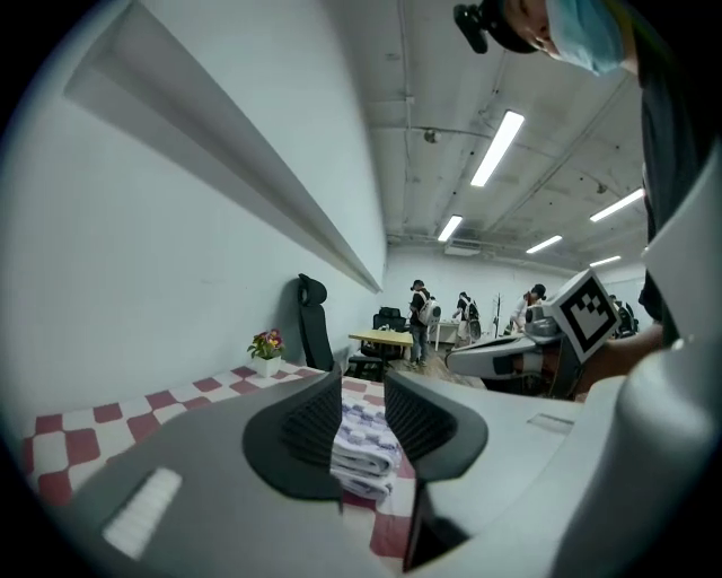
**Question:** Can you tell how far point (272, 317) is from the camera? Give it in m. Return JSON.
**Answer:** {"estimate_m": 0.748}

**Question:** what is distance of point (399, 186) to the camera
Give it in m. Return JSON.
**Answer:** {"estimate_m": 2.708}

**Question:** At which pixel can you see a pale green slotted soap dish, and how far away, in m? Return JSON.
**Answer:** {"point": null, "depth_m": null}

